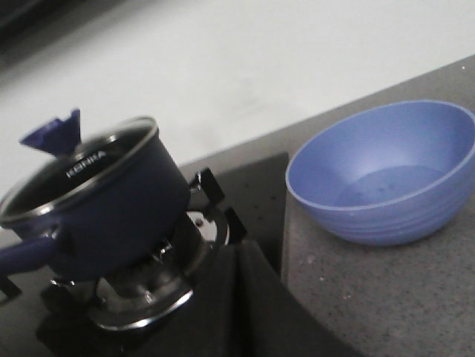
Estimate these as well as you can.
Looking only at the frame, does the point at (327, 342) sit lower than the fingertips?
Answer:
Yes.
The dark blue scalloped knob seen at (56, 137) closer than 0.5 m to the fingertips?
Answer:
yes
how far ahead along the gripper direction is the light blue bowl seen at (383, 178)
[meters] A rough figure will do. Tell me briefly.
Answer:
The light blue bowl seen at (383, 178) is 0.23 m ahead.
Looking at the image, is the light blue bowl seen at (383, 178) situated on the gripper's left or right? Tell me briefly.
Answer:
Confirmed: right.
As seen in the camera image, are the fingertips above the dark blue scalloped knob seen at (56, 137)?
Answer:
No.
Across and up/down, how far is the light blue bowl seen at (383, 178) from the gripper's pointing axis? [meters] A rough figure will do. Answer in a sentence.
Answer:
The gripper should go 0.14 m to the right and 0.06 m down.
